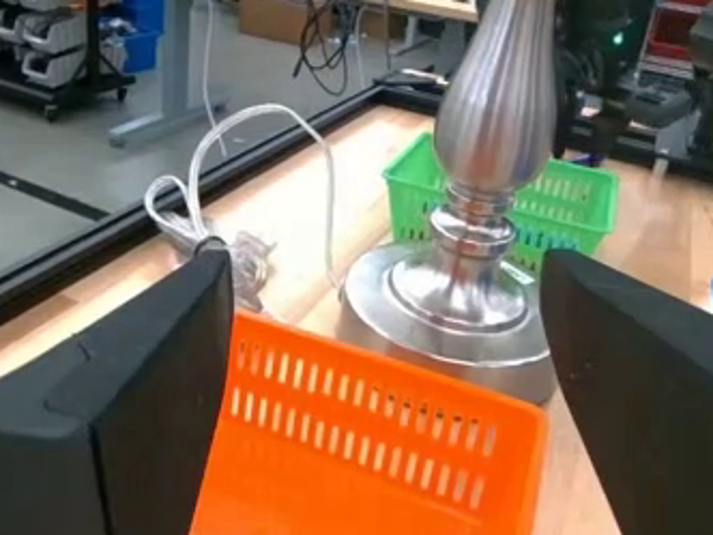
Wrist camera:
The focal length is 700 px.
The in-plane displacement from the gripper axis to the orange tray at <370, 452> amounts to 7 mm right and 161 mm down.
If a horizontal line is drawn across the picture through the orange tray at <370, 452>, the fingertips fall above it.
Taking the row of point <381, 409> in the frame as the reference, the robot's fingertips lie above it.
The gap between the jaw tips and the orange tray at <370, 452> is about 214 mm.
